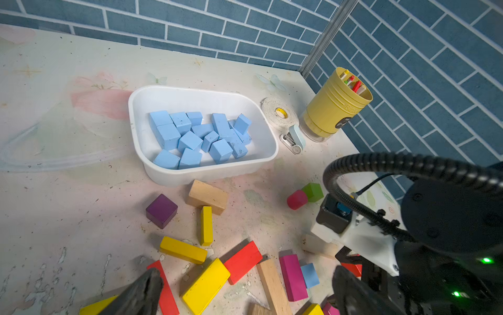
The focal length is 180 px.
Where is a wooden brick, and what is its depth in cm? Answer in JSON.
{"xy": [205, 195], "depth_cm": 27.2}
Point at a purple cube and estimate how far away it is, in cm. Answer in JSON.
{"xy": [161, 210], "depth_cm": 23.7}
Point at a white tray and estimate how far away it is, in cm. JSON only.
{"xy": [154, 97], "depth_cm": 29.9}
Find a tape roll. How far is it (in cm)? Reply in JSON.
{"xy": [280, 114], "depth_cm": 51.3}
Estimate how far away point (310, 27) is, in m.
0.644
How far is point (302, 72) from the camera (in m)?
0.792
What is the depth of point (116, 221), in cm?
23.5
